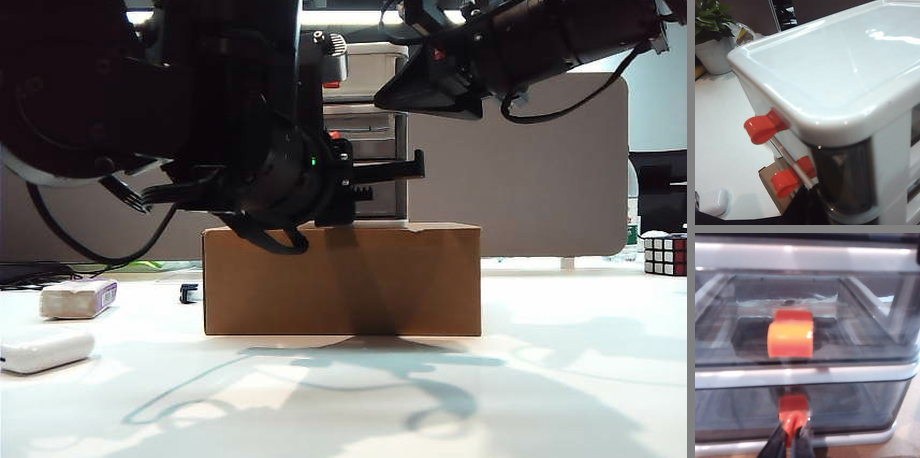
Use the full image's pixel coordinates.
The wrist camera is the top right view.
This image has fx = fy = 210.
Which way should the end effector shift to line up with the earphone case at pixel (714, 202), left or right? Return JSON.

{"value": "left"}

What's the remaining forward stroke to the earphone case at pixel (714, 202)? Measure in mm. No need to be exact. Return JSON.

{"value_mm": 143}

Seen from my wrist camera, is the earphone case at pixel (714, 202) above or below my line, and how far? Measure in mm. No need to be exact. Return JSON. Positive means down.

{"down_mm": 209}

